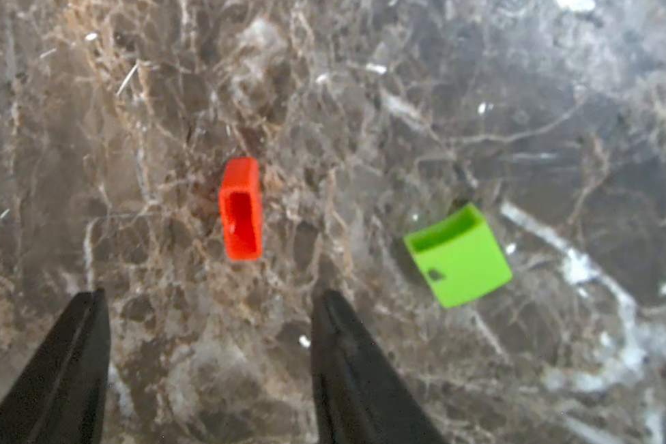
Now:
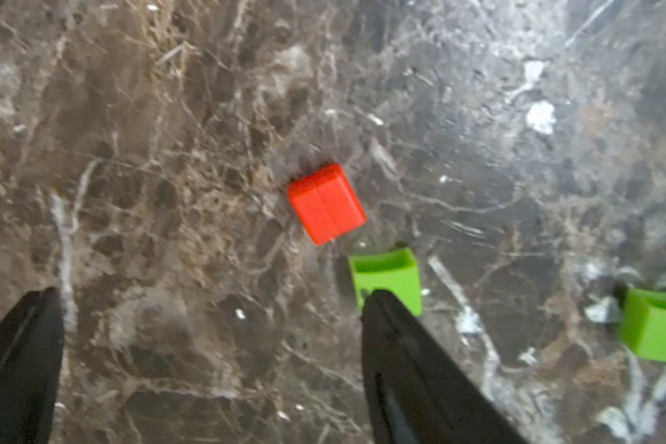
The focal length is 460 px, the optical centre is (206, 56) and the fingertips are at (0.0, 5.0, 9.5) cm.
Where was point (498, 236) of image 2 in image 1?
[576, 152]
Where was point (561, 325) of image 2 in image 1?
out of view
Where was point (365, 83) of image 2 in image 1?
[349, 32]
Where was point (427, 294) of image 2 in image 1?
[514, 250]
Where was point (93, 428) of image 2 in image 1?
out of view
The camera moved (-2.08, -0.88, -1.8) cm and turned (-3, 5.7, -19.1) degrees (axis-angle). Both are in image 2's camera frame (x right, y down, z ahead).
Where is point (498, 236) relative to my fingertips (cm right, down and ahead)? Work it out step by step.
Match in image 1: (576, 152)
Lens distortion: small
With the camera's turn undone = (576, 152) rotated by (3, -5.7, 19.1) degrees = (460, 221)
Shift in x = 460 − 498 = -38 px
Pixels from centre = 460 − 206 = 254 px
Depth = (focal length × move right − pixels from centre × move ahead) / shift = (460 × (-2.08) − 254 × (-1.8)) / (-38) = (-956.8 − (-457.2)) / (-38) = -499.6 / (-38) = 13.1 cm
Right of the camera ≈ 8.3 cm
Down from the camera ≈ 4.8 cm
From the fingertips = (right, down, depth) − fingertips = (8.3, 4.8, 13.1) − (0.0, 5.0, 9.5) = (8.3, -0.2, 3.6) cm
Between the fingers? no
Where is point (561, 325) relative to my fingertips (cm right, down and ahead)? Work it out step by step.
Match in image 1: out of view, so can't triangulate
Depth ≈ 14.0 cm
Right of the camera ≈ 10.9 cm
Down from the camera ≈ 7.7 cm
From the fingertips = (right, down, depth) − fingertips = (10.9, 7.7, 14.0) − (0.0, 5.0, 9.5) = (10.9, 2.7, 4.5) cm
Between the fingers? no
